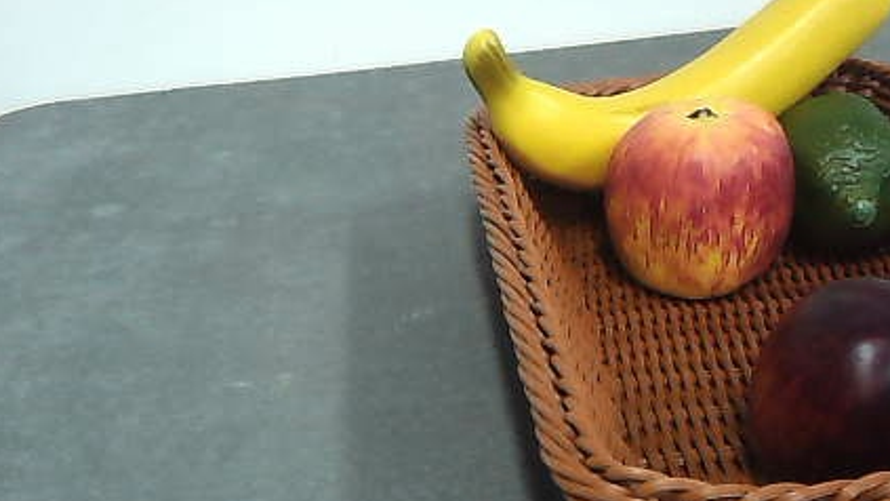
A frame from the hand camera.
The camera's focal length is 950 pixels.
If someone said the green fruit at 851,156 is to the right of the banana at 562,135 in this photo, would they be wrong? No
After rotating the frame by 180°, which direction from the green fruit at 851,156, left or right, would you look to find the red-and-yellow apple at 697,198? Right
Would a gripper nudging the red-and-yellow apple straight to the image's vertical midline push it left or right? Left
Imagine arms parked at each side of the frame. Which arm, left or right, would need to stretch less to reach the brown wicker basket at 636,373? Right
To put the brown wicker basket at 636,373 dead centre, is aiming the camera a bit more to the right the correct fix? Yes
